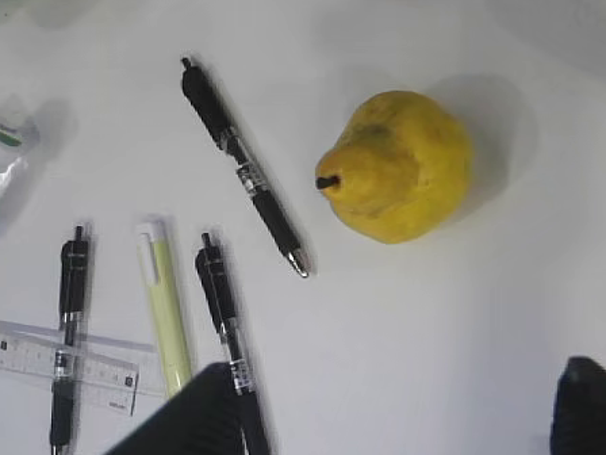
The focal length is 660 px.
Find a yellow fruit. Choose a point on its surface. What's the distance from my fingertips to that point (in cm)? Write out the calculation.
Where the fingertips would meet: at (392, 378), depth ≈ 12.1 cm
Yellow fruit: at (394, 176), depth ≈ 28.9 cm
Forward = object depth − fingertip depth = 28.9 − 12.1 = 16.8 cm
Right of the fingertips ≈ -0.1 cm
Down from the fingertips ≈ -5.3 cm
Straight-line distance = √(forward² + right² + down²) = √(16.8² + (-0.1)² + (-5.3)²) = 17.6 cm
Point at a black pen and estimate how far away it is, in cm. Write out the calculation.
Position in the image: (199, 90)
Edge pixels: (183, 63), (308, 269)
Size in pixels = √((308 − 183)² + (269 − 63)²) = 241 px
Real size ≈ 14.2 cm
Distance = focal length × real size / size in pixels = 660 × 14.2 / 241 = 38.9 cm
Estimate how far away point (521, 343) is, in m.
0.341
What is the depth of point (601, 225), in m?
0.332
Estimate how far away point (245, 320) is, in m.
0.382
